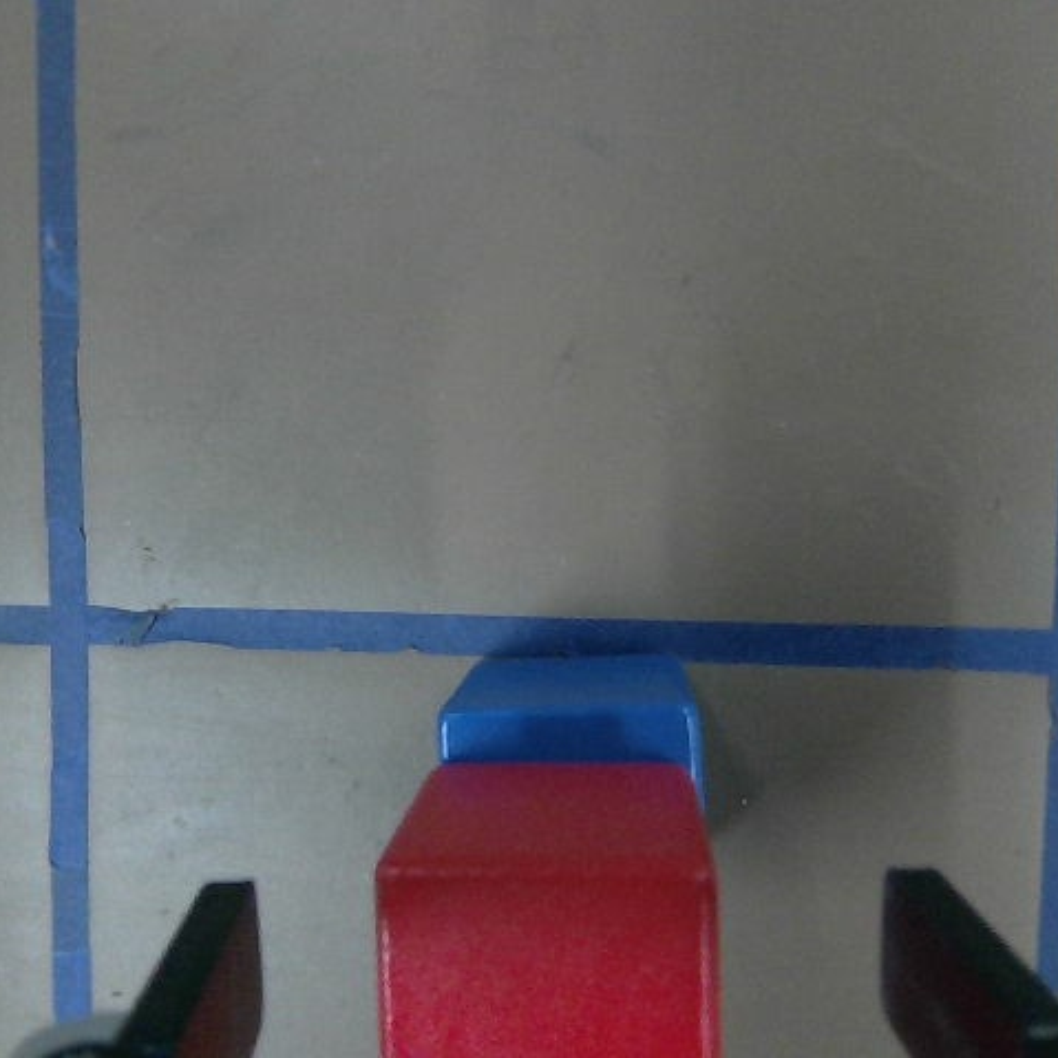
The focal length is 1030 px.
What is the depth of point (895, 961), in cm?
14.1
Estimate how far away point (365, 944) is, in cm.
25.4
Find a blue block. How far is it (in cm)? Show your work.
Pixel: (579, 710)
Endpoints: (455, 692), (701, 732)
Apparent span = sqrt((701 - 455)^2 + (732 - 692)^2) = 249 px
Actual span ≈ 5.0 cm
Distance from the camera = focal length * actual span / apparent span = 1030 * 5.0 / 249 = 20.7 cm
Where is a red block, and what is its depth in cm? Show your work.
Pixel: (551, 904)
Endpoints: (378, 911), (716, 911)
Apparent span = 716 - 378 = 338 px
Actual span ≈ 5.0 cm
Distance from the camera = focal length * actual span / apparent span = 1030 * 5.0 / 338 = 15.2 cm
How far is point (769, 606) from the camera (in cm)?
23.6
